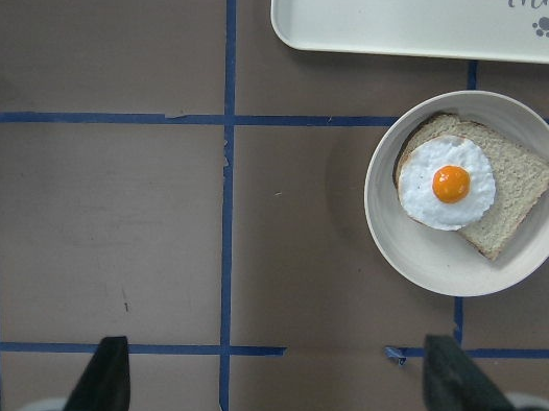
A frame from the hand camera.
Measure the sideways offset of the bread at (522, 175) from the jaws.
0.261 m right.
Suppose you drive the end effector forward by 0.2 m. Would you still come up short of the plate at (438, 261)?
Yes.
Quick one: in the hand's frame, is the fried egg at (446, 177) up or down from the tool line, and how far?
0.021 m up.
How far left or right should I steer the arm to line up with the plate at (438, 261)?
0.191 m right.
